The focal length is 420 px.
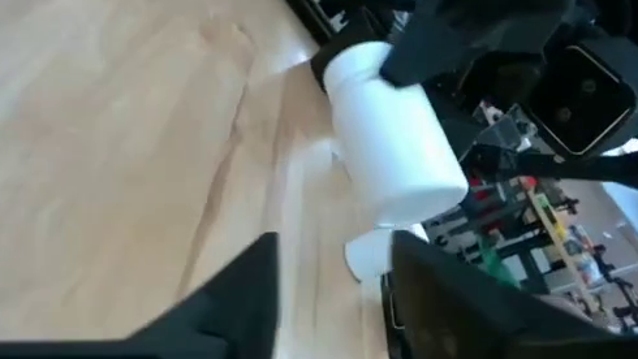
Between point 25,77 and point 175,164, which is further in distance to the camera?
point 175,164

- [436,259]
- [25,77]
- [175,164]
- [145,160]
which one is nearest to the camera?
[436,259]

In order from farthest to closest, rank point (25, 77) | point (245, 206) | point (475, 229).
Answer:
1. point (475, 229)
2. point (245, 206)
3. point (25, 77)

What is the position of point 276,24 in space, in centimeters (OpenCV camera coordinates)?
(-5.7, -20.6, 55.1)

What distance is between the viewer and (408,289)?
95mm

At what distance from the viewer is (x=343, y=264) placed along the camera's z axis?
39.6 cm

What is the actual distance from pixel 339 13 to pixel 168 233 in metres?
0.55

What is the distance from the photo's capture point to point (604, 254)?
376.1 cm

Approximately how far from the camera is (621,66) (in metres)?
0.21

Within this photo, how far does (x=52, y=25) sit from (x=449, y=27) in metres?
0.21

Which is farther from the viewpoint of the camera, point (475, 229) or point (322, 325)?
point (475, 229)

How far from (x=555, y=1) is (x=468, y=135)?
8.0cm

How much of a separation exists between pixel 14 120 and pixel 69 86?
0.04m

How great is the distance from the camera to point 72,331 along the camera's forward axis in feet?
0.53

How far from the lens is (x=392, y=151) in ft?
0.53

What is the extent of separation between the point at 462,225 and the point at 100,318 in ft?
13.04

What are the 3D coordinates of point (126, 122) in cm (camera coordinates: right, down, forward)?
(-11.2, -3.3, 23.9)

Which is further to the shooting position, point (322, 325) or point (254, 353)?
point (322, 325)

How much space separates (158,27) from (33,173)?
0.578ft

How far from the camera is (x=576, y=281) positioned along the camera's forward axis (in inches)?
138.48

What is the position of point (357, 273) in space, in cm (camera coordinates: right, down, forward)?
(3.6, 8.9, 40.4)

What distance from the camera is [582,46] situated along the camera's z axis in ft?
0.69

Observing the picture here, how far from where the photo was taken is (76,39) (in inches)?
9.18
